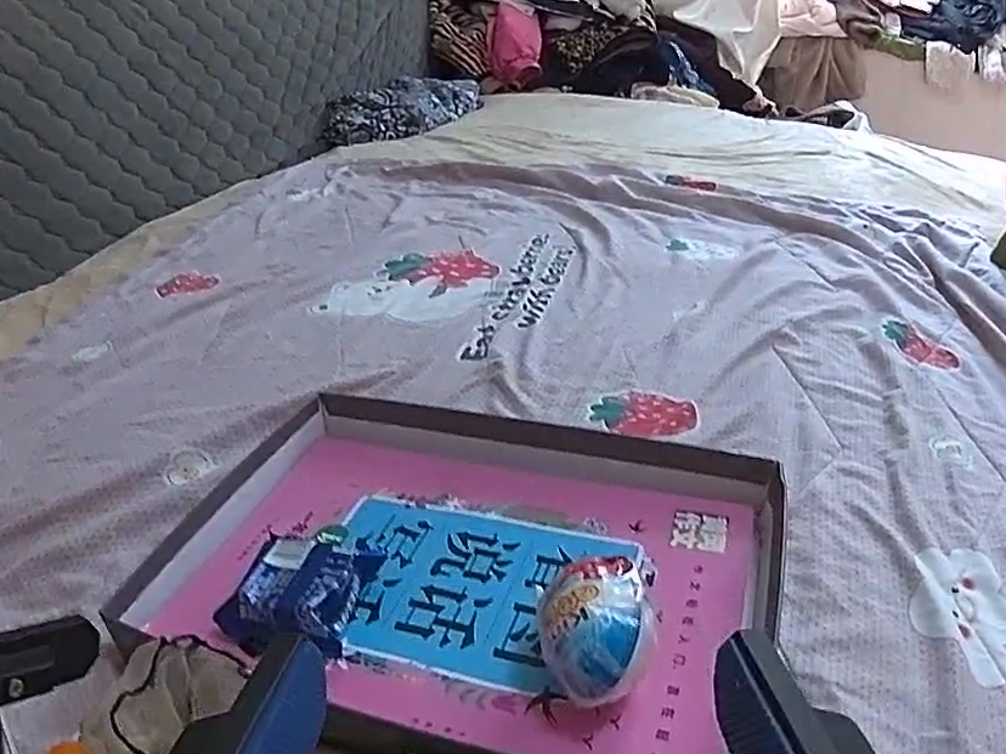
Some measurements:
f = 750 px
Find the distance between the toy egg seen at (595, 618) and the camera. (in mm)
288
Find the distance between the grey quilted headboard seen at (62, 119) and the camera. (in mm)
787
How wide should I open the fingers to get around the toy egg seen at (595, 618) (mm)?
48
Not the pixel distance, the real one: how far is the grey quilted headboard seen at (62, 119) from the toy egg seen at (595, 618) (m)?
0.96
